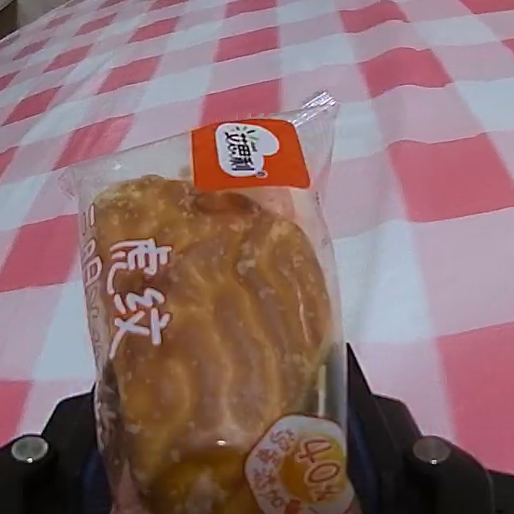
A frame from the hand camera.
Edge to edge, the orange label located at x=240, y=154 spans 0.025 metres.
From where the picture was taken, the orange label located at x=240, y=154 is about 0.109 metres away.
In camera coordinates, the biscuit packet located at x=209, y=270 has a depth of 0.094 metres.
